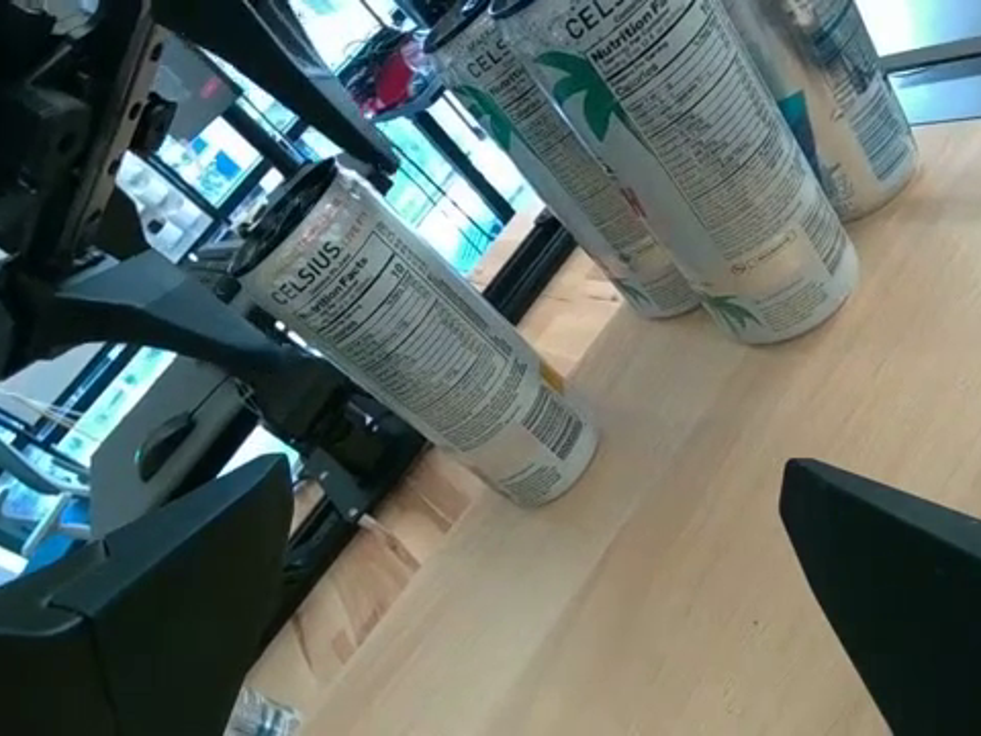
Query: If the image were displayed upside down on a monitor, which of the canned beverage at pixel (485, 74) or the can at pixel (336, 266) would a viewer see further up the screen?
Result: The can.
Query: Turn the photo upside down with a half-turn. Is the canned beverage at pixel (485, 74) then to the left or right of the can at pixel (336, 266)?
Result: Left.
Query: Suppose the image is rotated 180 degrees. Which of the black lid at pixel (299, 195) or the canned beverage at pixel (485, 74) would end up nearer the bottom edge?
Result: The canned beverage.
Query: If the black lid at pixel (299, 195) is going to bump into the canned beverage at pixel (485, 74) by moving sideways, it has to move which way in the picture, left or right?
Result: Right.
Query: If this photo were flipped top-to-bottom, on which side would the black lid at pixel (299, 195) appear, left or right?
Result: Left.
